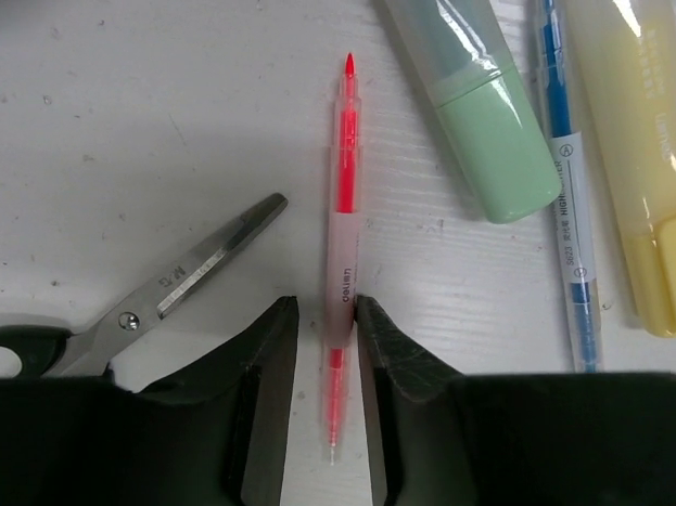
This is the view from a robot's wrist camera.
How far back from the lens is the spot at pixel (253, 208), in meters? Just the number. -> 0.139
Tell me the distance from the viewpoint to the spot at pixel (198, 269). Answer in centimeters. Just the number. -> 14.6
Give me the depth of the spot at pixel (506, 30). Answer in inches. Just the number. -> 4.8
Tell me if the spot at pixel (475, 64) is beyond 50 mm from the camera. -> Yes.
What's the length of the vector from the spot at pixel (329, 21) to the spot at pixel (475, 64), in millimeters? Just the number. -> 44
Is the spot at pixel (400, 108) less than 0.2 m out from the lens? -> Yes.
